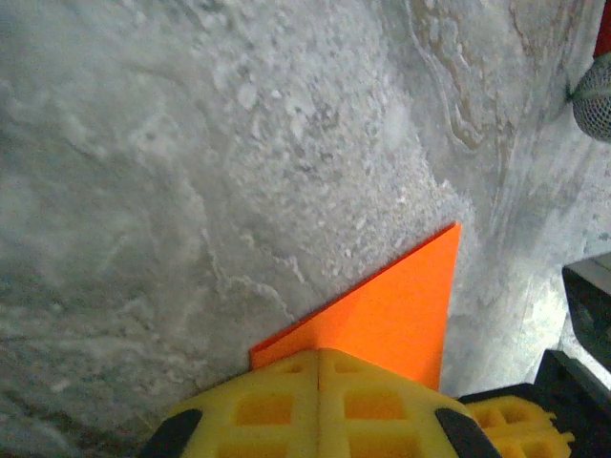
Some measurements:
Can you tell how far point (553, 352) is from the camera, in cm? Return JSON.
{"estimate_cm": 18.8}
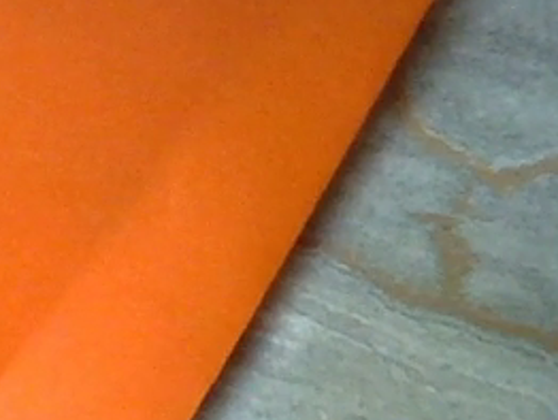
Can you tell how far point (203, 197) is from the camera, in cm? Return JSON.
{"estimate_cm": 9.7}
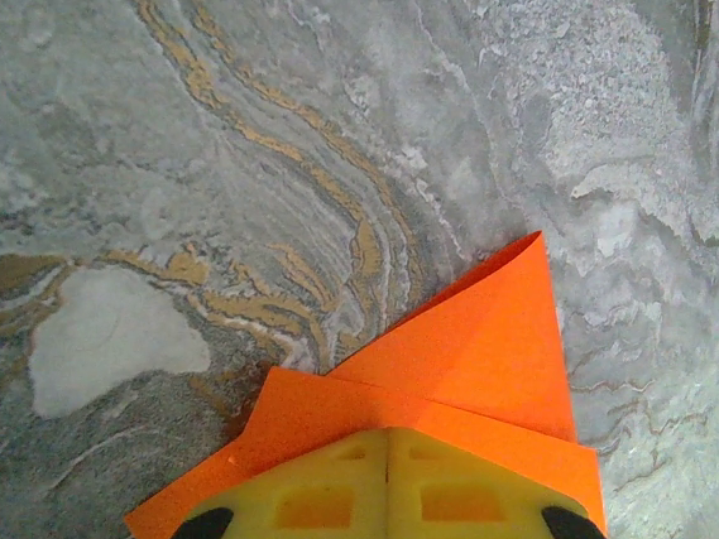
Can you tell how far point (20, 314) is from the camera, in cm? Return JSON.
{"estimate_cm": 5.9}
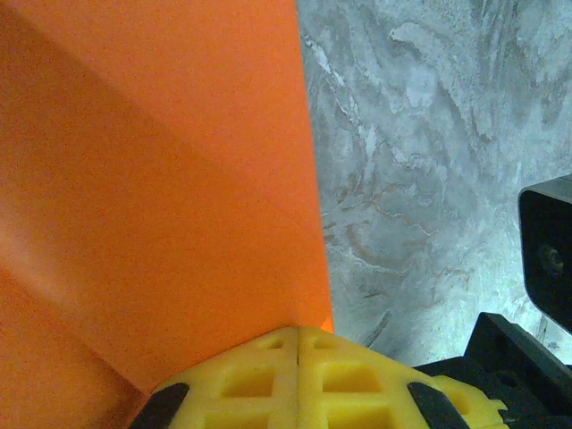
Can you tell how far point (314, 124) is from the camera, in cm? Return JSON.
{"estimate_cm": 8.8}
